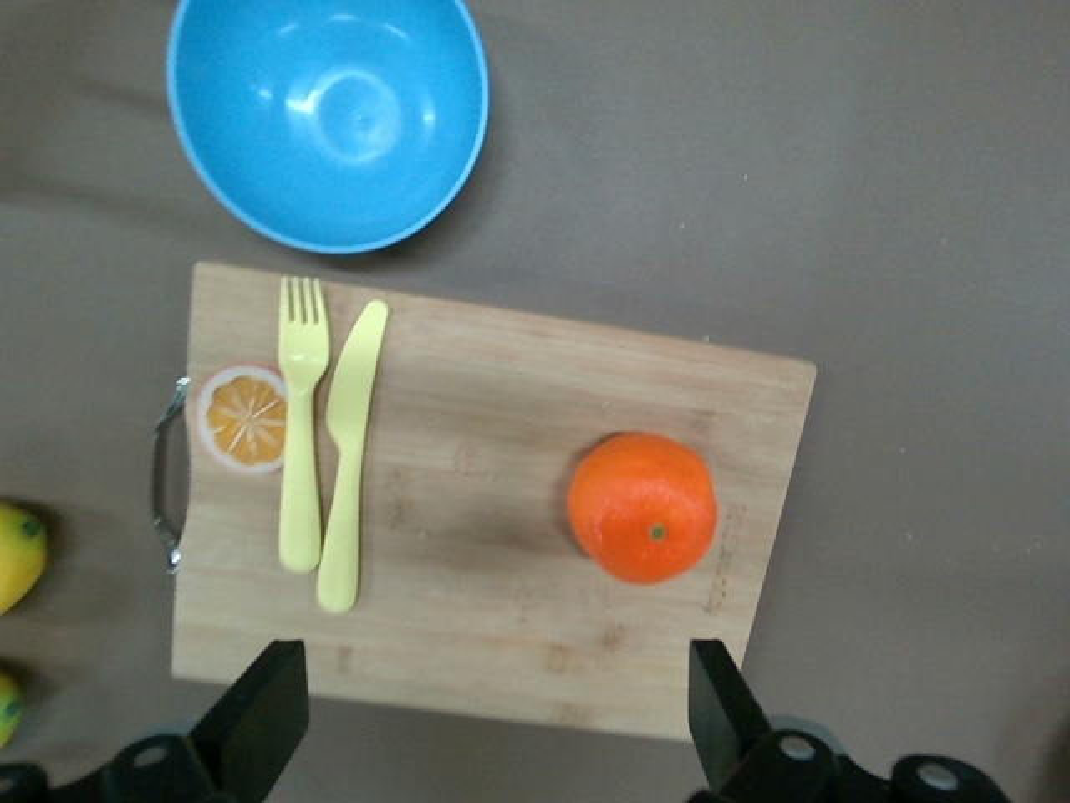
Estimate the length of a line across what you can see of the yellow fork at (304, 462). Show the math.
Physical size ~ 15.9 cm
Edges: (304, 278), (304, 571)
Apparent size = 571 - 278 = 293 px
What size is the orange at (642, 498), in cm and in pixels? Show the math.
Physical size ~ 7.3 cm
Edges: (642, 434), (642, 583)
Apparent size = 583 - 434 = 149 px
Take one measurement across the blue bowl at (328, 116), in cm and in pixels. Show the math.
Physical size ~ 13.1 cm
Edges: (176, 127), (485, 127)
Apparent size = 485 - 176 = 309 px
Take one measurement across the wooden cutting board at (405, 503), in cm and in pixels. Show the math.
Physical size ~ 32.5 cm
Edges: (191, 468), (766, 564)
Apparent size = sqrt((766 - 191)**2 + (564 - 468)**2) = 583 px
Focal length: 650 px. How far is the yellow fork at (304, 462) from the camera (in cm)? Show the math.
Distance = focal length * physical size / apparent size = 650 * 15.9 / 293 = 35.3 cm
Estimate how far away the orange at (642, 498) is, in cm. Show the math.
Distance = focal length * physical size / apparent size = 650 * 7.3 / 149 = 31.8 cm
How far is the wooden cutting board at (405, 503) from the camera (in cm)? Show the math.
Distance = focal length * physical size / apparent size = 650 * 32.5 / 583 = 36.2 cm
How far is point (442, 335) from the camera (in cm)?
33.7
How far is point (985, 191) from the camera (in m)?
0.346
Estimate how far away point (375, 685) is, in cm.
38.1
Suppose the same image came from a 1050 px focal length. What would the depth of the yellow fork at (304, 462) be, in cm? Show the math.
Distance = focal length * physical size / apparent size = 1050 * 15.9 / 293 = 57.0 cm
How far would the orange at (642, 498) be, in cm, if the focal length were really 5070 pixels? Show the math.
Distance = focal length * physical size / apparent size = 5070 * 7.3 / 149 = 248.4 cm
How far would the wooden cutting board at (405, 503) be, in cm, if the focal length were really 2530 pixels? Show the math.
Distance = focal length * physical size / apparent size = 2530 * 32.5 / 583 = 141.0 cm
